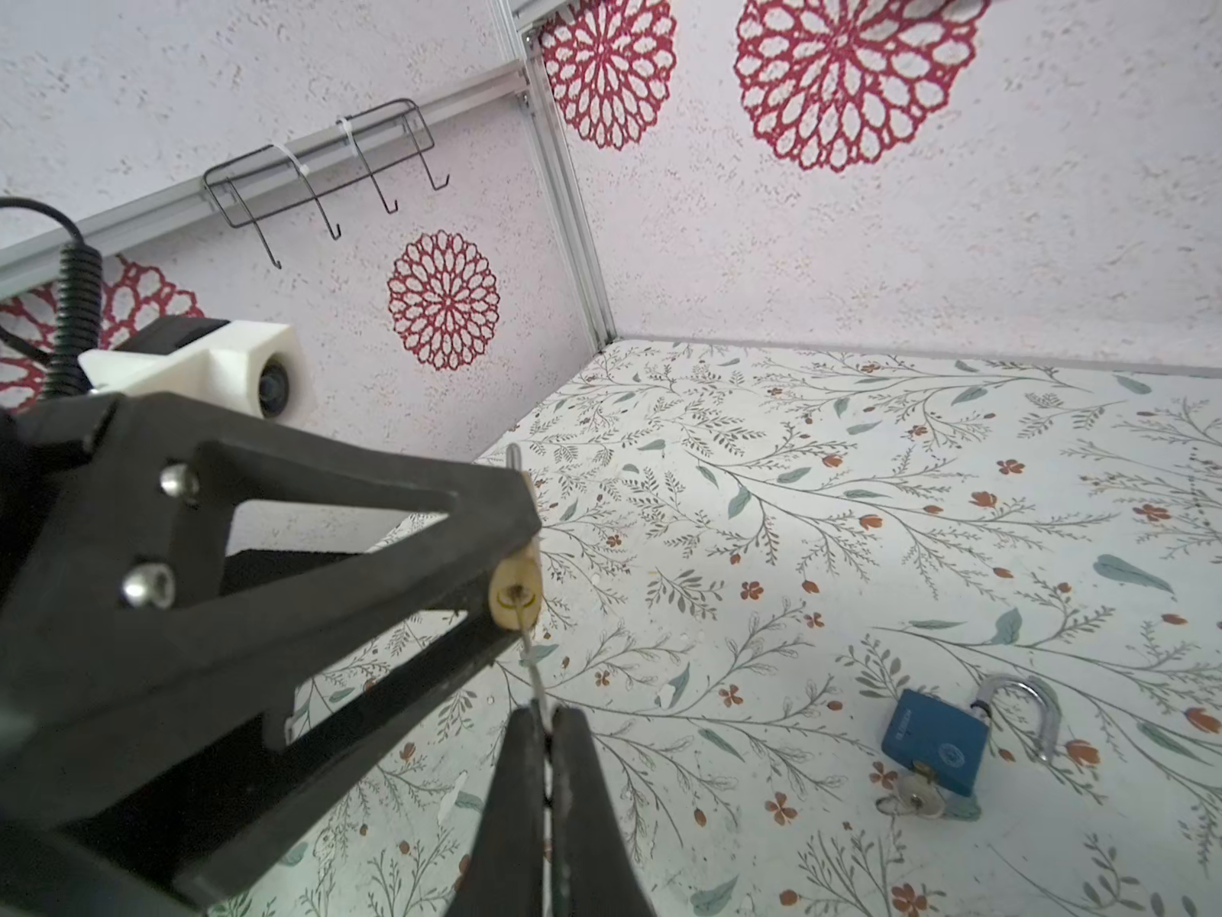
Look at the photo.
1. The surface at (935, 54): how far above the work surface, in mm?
241 mm
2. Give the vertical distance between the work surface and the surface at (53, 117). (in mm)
446 mm
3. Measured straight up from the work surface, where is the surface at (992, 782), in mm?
0 mm
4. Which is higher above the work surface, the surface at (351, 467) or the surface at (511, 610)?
the surface at (351, 467)
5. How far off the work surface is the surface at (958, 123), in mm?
187 mm
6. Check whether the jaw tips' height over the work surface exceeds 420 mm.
no
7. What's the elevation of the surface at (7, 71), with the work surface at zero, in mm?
479 mm
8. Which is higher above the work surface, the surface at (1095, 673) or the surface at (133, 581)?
the surface at (133, 581)
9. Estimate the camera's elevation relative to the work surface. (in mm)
319 mm
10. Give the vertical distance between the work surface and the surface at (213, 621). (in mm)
280 mm
